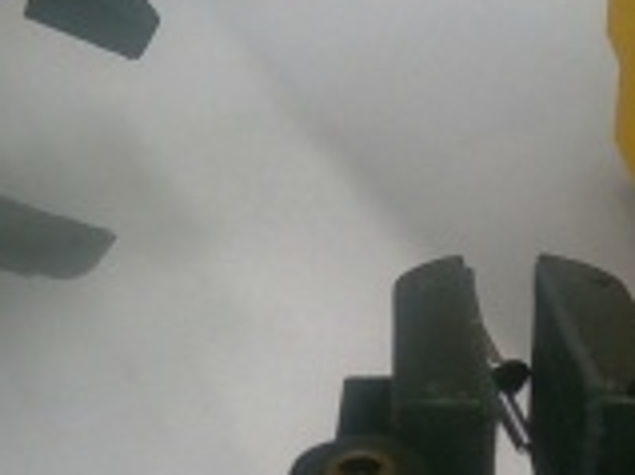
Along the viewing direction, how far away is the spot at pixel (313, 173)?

It's roughly 340 millimeters from the lens.

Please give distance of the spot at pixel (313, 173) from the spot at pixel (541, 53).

Straight line: 107 millimeters.

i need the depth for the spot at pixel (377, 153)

The spot at pixel (377, 153) sits about 339 millimeters away.

